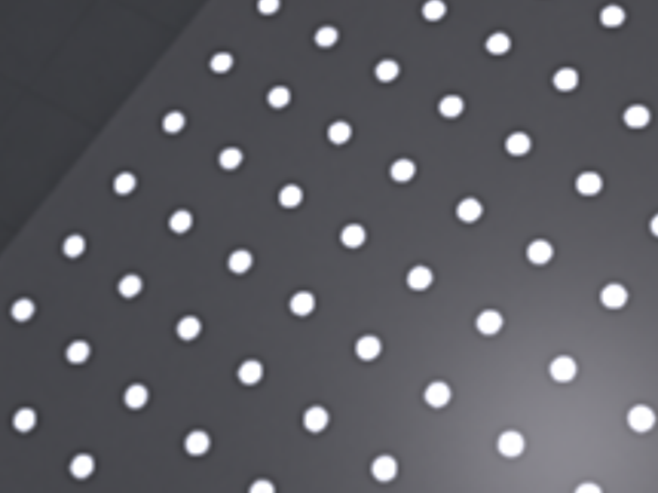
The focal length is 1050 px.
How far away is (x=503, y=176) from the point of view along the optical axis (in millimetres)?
200

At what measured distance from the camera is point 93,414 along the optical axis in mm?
205

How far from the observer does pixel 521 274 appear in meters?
0.191

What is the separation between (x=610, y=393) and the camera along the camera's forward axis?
0.178 metres

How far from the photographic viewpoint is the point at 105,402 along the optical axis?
20.5 centimetres

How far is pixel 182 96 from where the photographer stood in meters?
0.228

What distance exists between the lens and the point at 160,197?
220mm
